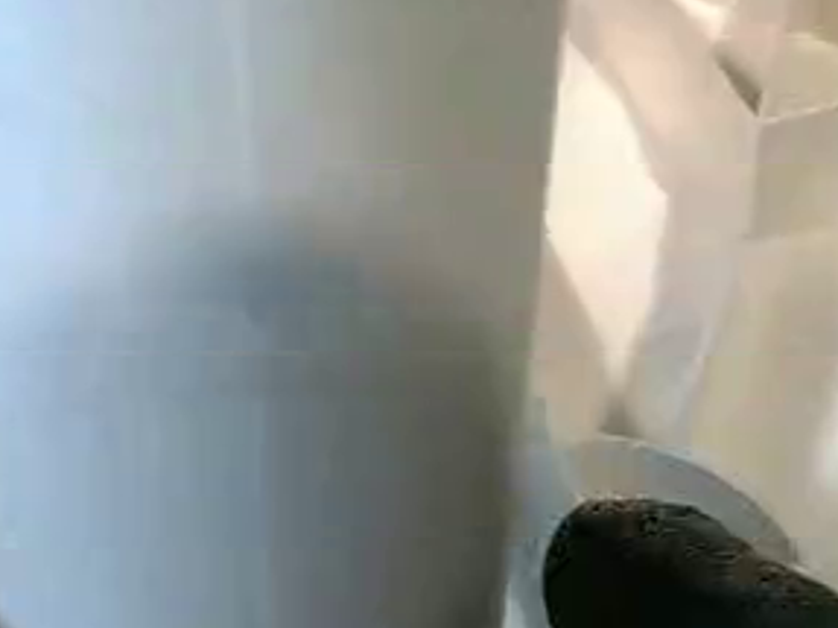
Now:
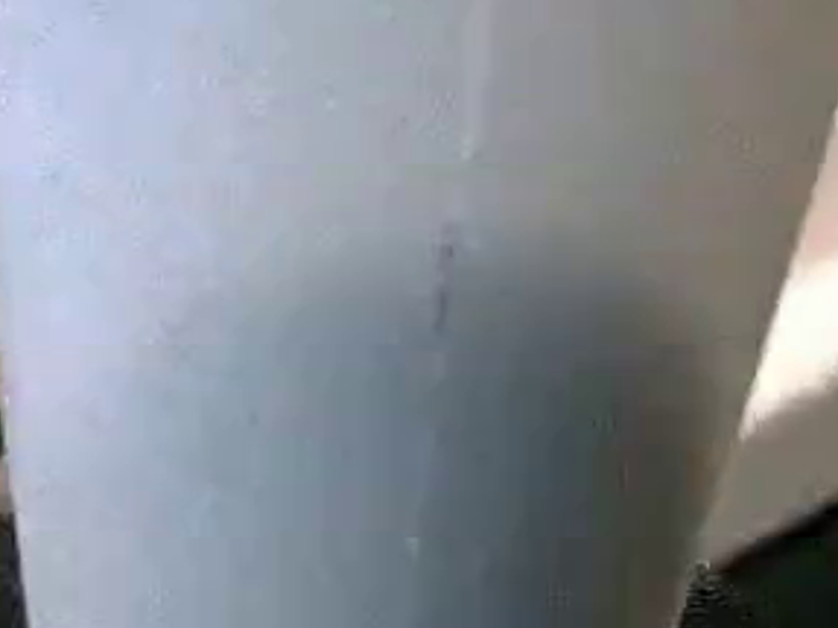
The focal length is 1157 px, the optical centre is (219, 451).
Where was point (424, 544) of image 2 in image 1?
moved
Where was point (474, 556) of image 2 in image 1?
moved
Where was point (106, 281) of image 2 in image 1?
moved
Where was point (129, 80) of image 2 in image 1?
moved
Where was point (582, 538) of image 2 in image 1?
moved
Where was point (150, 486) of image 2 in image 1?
moved
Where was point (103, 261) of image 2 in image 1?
moved
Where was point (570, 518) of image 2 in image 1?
moved
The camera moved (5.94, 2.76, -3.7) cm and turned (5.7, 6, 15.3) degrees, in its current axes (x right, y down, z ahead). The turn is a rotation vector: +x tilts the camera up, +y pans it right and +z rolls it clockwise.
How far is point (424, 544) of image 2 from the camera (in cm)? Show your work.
Same point in image 1: it moved, so can't triangulate
Estimated depth ≈ 6.1 cm
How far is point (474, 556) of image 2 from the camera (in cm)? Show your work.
Same point in image 1: it moved, so can't triangulate
Estimated depth ≈ 6.1 cm
